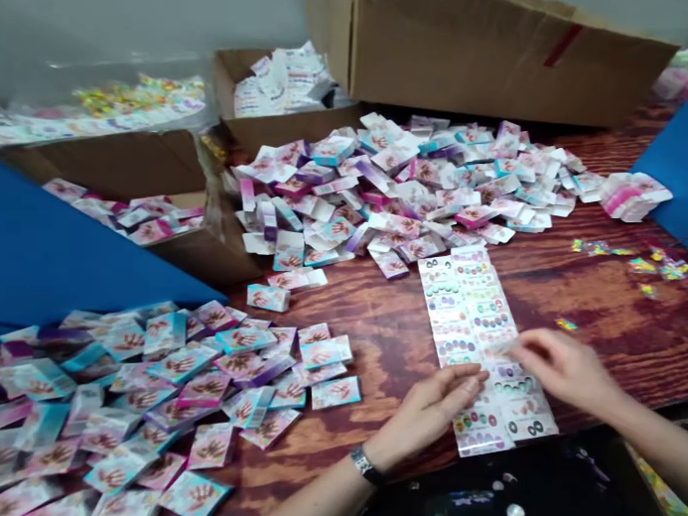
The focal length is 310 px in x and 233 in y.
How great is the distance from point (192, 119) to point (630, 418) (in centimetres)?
94.1

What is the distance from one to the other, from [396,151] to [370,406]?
53.7 cm

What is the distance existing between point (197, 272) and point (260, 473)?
1.165 feet

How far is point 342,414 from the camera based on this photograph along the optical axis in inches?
15.51

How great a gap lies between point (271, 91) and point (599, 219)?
85.6 centimetres

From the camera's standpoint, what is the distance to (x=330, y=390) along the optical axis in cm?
40.3

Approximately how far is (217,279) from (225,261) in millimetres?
50

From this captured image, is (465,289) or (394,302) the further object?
(394,302)

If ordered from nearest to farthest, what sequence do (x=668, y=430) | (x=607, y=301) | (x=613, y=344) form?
1. (x=668, y=430)
2. (x=613, y=344)
3. (x=607, y=301)

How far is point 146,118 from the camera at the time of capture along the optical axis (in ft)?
2.561

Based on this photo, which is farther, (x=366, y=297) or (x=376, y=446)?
(x=366, y=297)

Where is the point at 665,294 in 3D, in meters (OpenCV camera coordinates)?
(0.541, 0.074, 0.391)

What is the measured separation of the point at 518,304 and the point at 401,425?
313 millimetres

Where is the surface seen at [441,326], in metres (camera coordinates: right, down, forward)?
(0.137, 0.131, 0.416)

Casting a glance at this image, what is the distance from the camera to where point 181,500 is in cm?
36.3

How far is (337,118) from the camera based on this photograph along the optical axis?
0.735m

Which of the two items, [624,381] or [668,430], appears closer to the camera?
[668,430]

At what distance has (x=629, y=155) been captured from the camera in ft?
2.095

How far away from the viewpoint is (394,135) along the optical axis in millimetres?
593

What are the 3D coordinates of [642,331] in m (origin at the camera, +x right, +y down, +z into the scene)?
(0.458, 0.147, 0.359)

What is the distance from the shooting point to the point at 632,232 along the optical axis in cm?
49.0

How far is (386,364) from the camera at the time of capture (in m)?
0.425

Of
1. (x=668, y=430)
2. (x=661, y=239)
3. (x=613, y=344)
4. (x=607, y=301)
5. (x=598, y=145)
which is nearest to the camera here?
(x=668, y=430)
